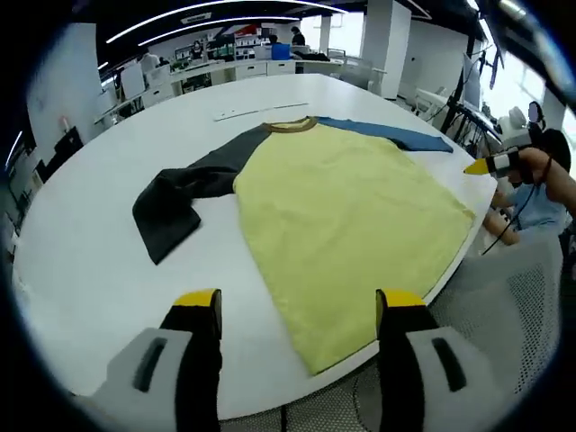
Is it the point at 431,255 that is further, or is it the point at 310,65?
the point at 310,65

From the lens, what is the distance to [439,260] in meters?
0.201

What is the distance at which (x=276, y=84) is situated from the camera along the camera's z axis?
737 millimetres

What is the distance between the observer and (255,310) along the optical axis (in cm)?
16.6

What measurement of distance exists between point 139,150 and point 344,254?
21.70 inches

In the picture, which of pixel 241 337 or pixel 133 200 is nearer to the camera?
pixel 241 337

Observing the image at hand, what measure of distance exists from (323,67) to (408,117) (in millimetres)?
2794

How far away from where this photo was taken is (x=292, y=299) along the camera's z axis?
175 mm

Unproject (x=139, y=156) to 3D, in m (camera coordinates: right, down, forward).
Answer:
(-0.402, -0.144, 0.349)

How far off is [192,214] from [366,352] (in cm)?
26.4

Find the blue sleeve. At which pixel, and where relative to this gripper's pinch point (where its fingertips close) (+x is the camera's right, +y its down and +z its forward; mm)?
[387, 133], offset (240, -256, 302)

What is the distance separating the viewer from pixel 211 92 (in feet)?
2.280

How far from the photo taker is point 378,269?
0.195 m

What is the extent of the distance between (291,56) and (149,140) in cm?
256.9

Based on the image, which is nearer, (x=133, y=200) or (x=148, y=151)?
(x=133, y=200)

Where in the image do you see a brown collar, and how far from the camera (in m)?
[288,126], 0.403 m

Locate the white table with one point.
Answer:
(81, 261)

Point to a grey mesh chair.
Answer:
(504, 360)

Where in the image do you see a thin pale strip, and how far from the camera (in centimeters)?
[235,113], 47.3 centimeters

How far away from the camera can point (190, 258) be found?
0.642ft

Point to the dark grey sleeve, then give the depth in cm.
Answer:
(175, 202), 22.7 cm

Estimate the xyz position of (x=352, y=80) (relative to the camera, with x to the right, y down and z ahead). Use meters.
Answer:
(0.828, -1.953, 2.239)

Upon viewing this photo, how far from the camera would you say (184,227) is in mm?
218
